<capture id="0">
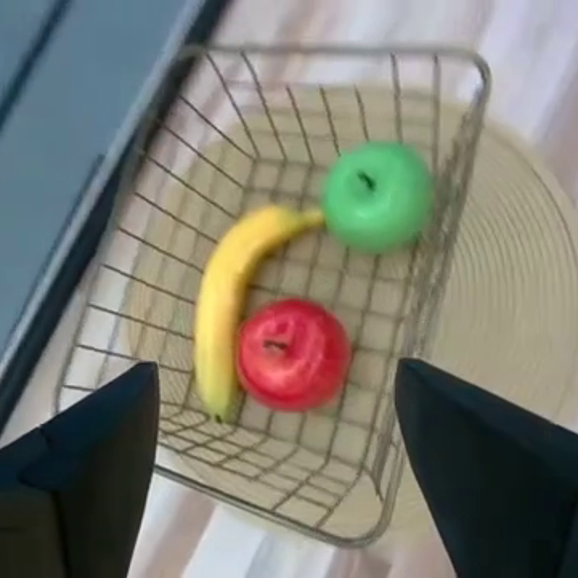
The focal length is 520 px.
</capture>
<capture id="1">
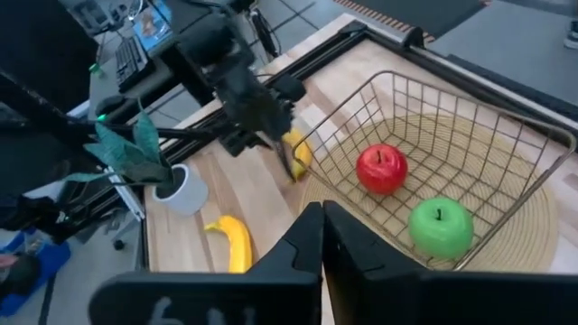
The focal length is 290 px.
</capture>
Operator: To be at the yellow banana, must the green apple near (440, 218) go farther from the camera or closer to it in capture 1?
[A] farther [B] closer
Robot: [A] farther
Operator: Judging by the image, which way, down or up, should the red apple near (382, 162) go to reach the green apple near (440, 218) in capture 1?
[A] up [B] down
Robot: [B] down
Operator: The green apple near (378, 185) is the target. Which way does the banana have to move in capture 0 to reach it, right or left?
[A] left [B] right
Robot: [B] right
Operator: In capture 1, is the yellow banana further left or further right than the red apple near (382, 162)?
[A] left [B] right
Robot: [A] left
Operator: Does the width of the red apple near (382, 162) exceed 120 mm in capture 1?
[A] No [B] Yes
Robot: [A] No
